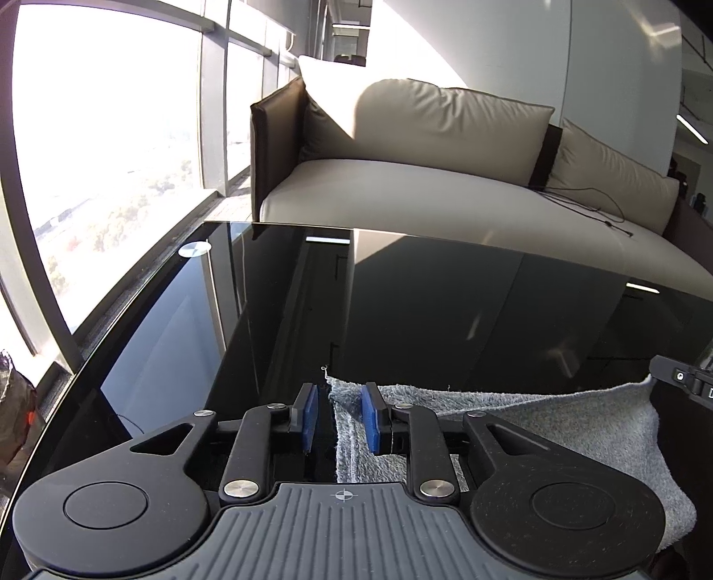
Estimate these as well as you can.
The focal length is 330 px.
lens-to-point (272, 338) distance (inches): 10.1
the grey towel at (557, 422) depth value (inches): 7.4
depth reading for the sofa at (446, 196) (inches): 30.0
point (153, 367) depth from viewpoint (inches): 8.6
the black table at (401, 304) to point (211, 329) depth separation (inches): 1.8
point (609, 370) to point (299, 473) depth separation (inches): 3.0
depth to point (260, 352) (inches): 9.6
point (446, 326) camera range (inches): 11.1
